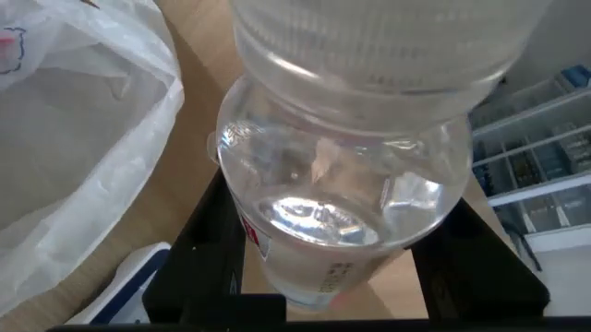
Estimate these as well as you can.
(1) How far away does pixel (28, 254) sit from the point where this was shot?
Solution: about 20.2 cm
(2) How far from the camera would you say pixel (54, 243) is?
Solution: about 21.1 cm
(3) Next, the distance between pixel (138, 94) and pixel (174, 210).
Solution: about 14.2 cm
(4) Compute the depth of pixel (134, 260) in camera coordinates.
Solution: about 26.6 cm
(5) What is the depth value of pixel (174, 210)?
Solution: about 35.9 cm
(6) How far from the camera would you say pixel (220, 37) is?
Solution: about 35.8 cm
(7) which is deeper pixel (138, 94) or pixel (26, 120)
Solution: pixel (138, 94)
